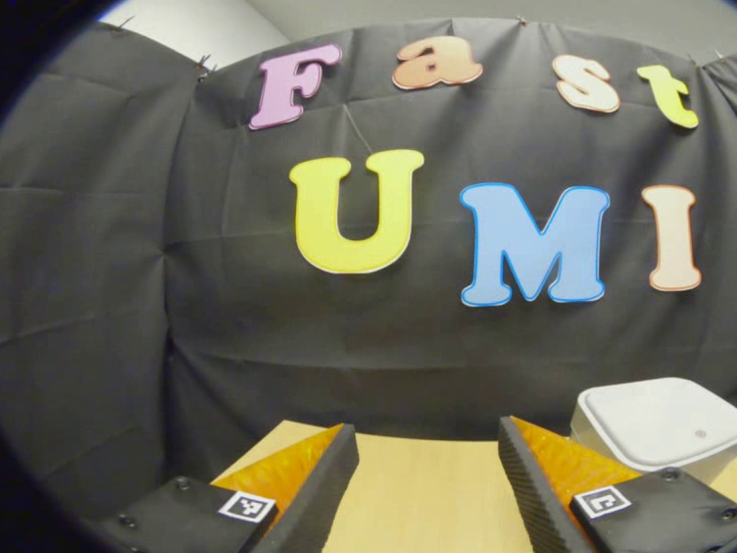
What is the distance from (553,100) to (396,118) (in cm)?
50.6

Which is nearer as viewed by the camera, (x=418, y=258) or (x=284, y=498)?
(x=284, y=498)

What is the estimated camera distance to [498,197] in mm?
745

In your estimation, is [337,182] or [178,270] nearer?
[337,182]

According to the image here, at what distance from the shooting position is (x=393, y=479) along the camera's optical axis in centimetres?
55.3

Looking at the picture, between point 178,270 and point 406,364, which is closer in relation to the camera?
point 406,364

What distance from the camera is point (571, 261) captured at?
690mm

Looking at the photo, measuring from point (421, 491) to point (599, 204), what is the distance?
0.94 m

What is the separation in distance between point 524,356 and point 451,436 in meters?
0.34

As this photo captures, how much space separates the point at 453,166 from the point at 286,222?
1.630 ft

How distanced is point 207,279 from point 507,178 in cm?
96.5

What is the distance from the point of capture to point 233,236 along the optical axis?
3.001ft

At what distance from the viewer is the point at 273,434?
2.468 ft

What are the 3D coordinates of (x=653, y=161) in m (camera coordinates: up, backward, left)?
(0.442, -0.620, -0.874)

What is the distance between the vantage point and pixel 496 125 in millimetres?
752

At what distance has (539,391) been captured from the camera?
0.71 m

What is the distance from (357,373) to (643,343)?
2.777 feet

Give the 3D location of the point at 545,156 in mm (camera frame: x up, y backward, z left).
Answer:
(395, -720, -479)

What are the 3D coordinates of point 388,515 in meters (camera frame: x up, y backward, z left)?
(-0.520, -0.439, -0.010)

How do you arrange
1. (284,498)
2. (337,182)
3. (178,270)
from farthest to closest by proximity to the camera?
(178,270) → (337,182) → (284,498)

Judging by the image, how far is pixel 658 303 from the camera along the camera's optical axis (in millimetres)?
618

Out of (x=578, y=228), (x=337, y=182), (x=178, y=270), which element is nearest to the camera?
(x=578, y=228)

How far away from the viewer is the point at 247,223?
90.5 cm
